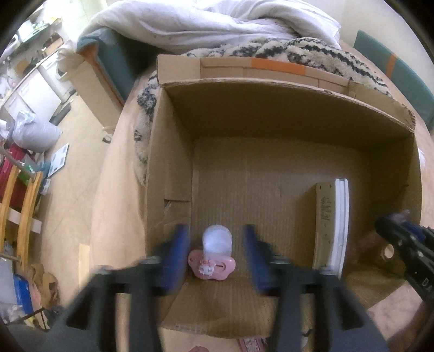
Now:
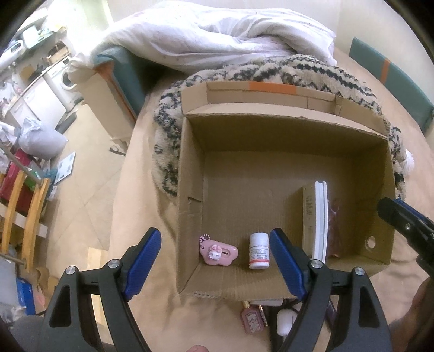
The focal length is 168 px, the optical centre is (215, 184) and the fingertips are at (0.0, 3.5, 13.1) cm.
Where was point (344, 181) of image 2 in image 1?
[362, 180]
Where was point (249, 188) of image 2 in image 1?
[251, 184]
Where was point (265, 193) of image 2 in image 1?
[270, 192]
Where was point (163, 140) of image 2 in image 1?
[145, 124]
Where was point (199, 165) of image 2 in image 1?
[185, 154]
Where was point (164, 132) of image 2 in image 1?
[146, 115]
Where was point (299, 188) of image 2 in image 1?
[312, 186]
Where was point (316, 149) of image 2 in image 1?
[334, 139]
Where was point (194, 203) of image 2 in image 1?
[177, 205]
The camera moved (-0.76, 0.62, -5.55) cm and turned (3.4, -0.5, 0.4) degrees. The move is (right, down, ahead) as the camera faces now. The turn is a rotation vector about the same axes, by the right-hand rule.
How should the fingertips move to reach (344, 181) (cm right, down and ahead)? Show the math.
Same point in image 1: (362, 180)
Lens distortion: too large to triangulate
Depth by eye ≈ 23.1 cm
Right of the camera ≈ 23.0 cm
Down from the camera ≈ -0.5 cm
Offset = (right, down, depth) - fingertips = (23.0, -0.5, 23.1) - (0.0, 3.5, 13.1) = (23.0, -4.0, 10.0) cm
Between the fingers? no
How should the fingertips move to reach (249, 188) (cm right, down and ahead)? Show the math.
Same point in image 1: (251, 184)
Lens distortion: small
Without the rotation = (251, 184) rotated by (-3.4, 0.5, -0.4) degrees = (253, 194)
Shift in y = 194 - 188 = 6 px, too small to triangulate
Depth by eye ≈ 24.9 cm
Right of the camera ≈ 5.2 cm
Down from the camera ≈ 0.6 cm
Offset = (right, down, depth) - fingertips = (5.2, 0.6, 24.9) - (0.0, 3.5, 13.1) = (5.2, -2.9, 11.8) cm
Between the fingers? no
